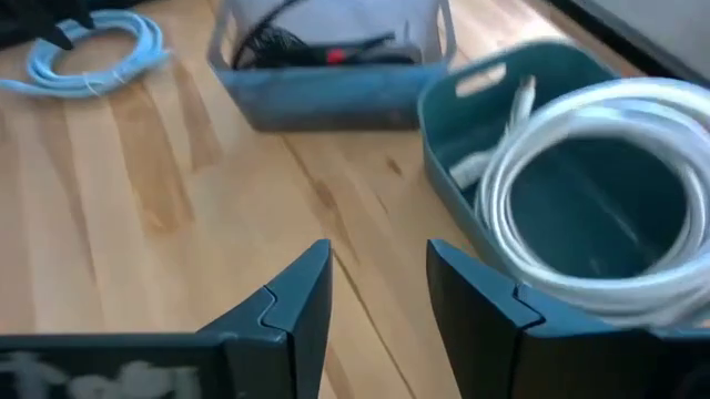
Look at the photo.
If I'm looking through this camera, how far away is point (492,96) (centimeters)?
The distance from the camera to point (492,96) is 29.9 cm.
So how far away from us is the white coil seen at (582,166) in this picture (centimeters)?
Along the camera's viewing axis, the white coil seen at (582,166) is 29.8 cm out.
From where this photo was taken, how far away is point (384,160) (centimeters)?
The estimated depth of point (384,160) from the camera is 32.3 cm.
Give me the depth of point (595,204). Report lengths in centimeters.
Point (595,204) lies at roughly 28.9 cm from the camera.
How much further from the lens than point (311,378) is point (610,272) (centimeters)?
With point (311,378) set to zero depth, point (610,272) sits at 18.7 cm.
